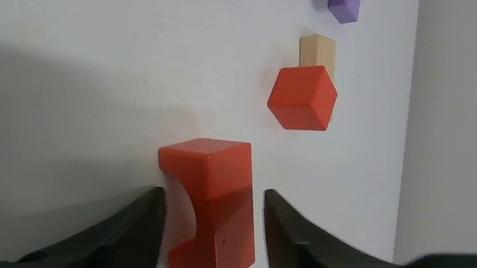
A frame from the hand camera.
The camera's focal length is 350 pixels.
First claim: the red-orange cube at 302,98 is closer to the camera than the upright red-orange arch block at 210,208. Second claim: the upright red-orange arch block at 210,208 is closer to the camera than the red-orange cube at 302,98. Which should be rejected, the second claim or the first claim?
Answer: The first claim.
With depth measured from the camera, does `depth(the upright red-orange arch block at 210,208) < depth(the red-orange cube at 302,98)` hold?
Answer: Yes.
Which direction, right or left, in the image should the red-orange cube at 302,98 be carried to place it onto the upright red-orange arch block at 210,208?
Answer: Left.
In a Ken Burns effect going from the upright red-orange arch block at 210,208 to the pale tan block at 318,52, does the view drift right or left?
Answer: Right.
